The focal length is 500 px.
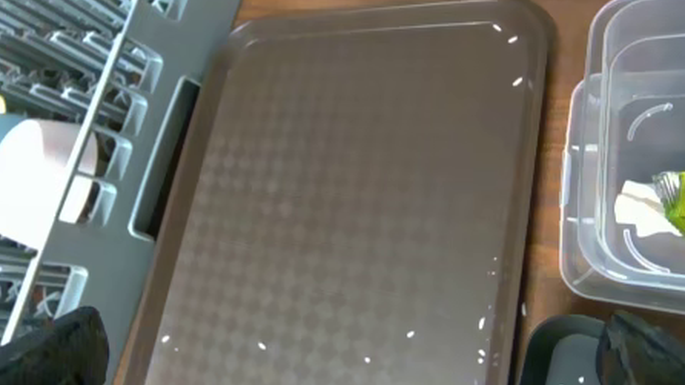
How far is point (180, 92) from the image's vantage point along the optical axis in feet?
1.473

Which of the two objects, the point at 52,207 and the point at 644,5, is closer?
the point at 644,5

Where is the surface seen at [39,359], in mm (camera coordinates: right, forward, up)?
(-47, 78, -26)

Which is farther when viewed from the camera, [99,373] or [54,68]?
[54,68]

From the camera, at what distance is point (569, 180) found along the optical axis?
29.8 cm

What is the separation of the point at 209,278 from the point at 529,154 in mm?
266

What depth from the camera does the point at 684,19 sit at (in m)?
0.277

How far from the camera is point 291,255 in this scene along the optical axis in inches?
15.14

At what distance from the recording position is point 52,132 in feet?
1.371

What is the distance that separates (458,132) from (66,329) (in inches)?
11.73

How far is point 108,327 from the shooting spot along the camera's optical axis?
16.81 inches

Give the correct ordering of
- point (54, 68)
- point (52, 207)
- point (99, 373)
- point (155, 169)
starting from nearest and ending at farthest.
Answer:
1. point (99, 373)
2. point (52, 207)
3. point (155, 169)
4. point (54, 68)

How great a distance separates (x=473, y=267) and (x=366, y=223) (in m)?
0.083

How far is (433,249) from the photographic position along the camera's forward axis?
0.335 metres

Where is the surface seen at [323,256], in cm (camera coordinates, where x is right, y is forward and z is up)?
(-1.4, 37.2, -4.7)

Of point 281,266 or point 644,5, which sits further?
point 281,266

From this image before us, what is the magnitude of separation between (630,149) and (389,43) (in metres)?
0.191

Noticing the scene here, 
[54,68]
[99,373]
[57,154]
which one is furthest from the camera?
[54,68]

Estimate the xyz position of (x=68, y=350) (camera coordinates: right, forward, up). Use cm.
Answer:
(-4.6, 8.5, -2.7)

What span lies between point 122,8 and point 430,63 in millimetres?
325

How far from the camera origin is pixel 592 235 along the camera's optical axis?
0.960 feet

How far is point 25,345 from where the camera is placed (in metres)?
0.078

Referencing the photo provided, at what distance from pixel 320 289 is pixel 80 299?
199 millimetres
